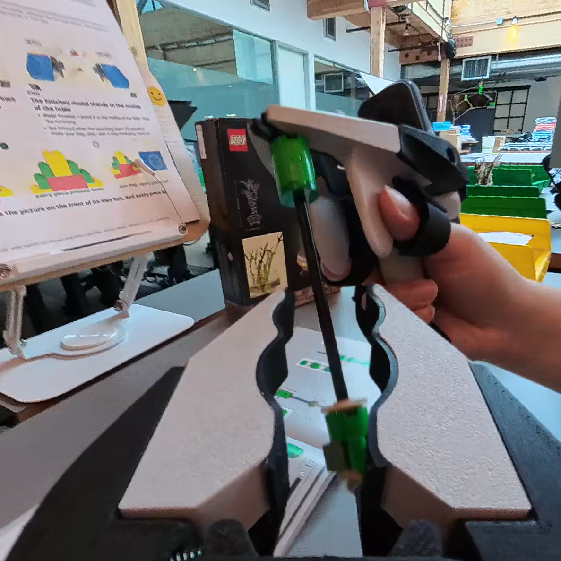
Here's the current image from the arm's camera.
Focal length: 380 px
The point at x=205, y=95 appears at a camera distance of 548 centimeters.
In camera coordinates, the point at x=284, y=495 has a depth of 25 centimeters.
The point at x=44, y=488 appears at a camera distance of 30 centimeters.
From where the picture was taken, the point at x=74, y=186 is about 44 centimeters away.
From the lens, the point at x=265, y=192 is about 53 centimeters away.
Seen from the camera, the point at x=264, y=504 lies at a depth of 7 centimeters.
